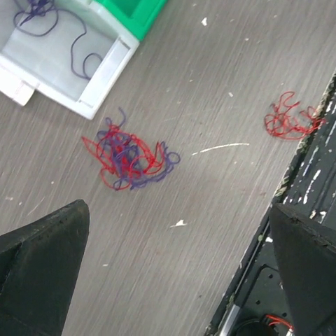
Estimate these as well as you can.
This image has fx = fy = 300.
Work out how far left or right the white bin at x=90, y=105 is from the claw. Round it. left: 0.12 meters
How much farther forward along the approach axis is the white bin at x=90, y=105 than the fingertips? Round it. 0.23 meters
